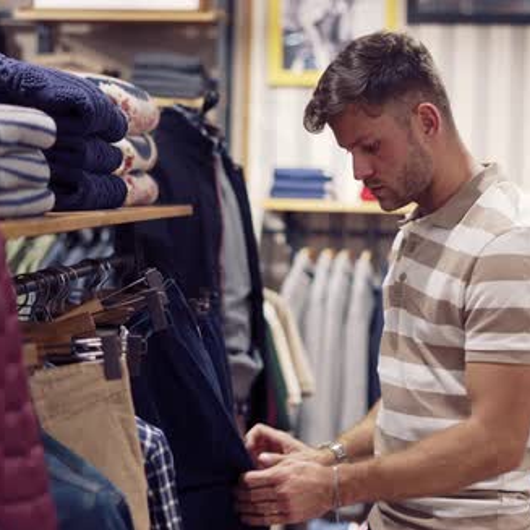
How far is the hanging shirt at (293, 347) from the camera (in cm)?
392.7
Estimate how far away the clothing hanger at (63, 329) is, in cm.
164.8
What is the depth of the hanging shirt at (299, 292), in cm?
418.0
